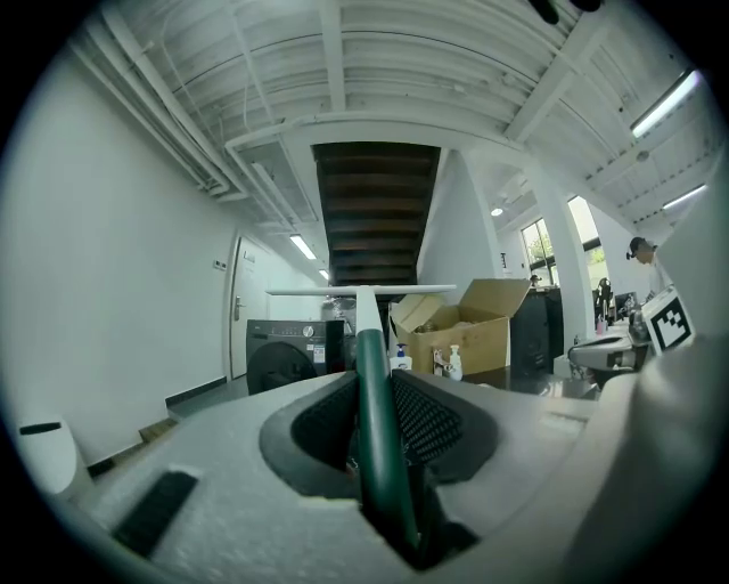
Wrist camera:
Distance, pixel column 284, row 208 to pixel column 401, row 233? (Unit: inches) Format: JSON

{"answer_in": 65.6}

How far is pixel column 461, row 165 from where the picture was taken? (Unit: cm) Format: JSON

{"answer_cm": 127.2}

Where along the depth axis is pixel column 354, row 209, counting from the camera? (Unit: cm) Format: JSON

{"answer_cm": 181.8}

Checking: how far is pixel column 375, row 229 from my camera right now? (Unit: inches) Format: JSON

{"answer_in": 79.6}

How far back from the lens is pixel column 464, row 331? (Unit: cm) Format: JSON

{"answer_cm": 75.1}

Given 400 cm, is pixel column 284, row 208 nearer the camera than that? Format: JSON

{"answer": true}

